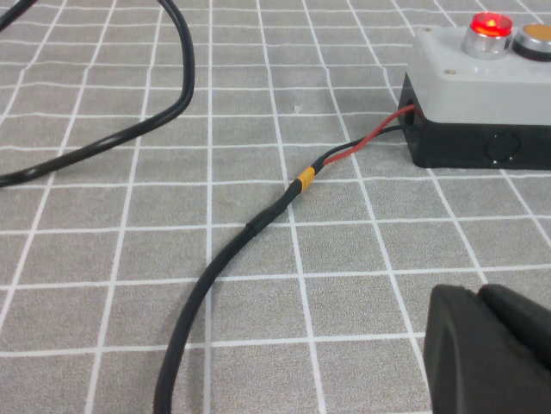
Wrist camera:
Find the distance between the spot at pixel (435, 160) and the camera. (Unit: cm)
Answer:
34.2 centimetres.
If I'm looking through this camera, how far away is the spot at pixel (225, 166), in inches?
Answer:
13.4 inches.
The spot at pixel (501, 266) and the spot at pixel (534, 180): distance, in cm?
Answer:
8.7 centimetres.
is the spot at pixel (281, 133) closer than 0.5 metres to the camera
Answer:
Yes.
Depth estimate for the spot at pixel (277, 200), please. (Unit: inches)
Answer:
12.1 inches.
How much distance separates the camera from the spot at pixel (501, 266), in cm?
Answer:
28.3 centimetres.
